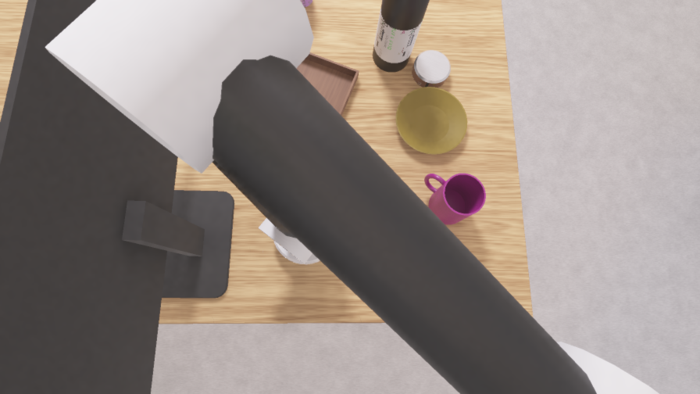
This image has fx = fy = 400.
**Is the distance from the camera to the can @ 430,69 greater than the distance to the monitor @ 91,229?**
yes

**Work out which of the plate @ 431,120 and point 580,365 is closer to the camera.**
point 580,365

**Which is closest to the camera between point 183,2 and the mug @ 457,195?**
point 183,2

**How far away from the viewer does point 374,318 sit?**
about 0.802 m

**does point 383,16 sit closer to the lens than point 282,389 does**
yes

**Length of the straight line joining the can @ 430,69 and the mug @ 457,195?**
about 0.294 m

